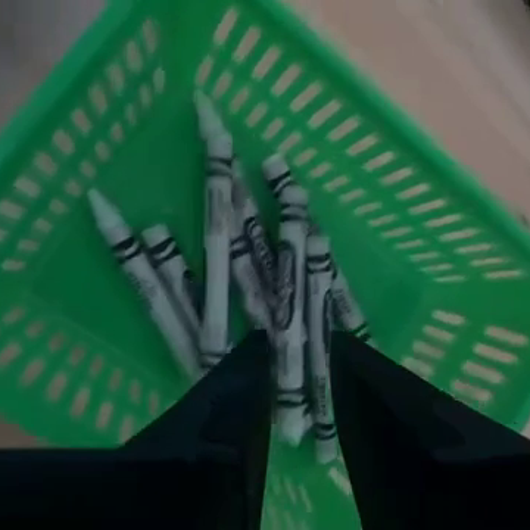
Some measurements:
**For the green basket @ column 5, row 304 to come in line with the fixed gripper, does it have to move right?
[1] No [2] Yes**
[2] Yes

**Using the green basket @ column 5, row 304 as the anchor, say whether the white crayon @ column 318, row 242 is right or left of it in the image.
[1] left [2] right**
[2] right

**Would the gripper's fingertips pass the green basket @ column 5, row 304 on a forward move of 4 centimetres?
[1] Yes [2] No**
[1] Yes

